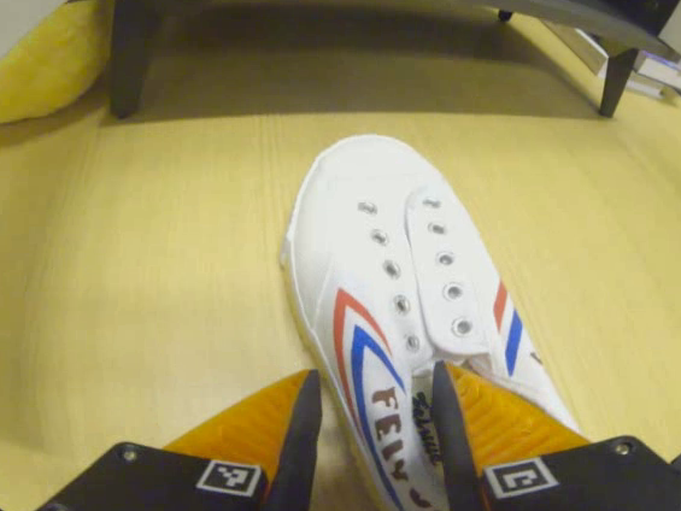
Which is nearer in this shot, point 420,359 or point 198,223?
point 420,359

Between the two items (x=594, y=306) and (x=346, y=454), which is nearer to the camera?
(x=346, y=454)

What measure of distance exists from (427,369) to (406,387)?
0.055 feet

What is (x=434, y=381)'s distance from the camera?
129mm

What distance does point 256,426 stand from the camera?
0.342 ft

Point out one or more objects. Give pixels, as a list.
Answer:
- white shoe (394, 282)
- yellow cushion (43, 68)

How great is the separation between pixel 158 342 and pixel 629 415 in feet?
0.873

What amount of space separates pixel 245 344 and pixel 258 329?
0.010 metres

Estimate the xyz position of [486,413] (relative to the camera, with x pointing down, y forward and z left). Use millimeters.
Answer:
(57, 102, -42)

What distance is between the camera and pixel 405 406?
0.420 ft

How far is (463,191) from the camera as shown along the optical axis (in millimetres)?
237

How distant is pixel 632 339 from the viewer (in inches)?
7.67

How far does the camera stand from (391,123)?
259 mm

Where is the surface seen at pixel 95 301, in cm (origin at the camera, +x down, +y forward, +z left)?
(3.3, 16.8, 12.5)

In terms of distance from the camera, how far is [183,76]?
0.252 m

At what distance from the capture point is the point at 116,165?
0.677 ft

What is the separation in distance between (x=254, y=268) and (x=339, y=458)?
0.113 metres

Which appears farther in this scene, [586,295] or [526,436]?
[586,295]
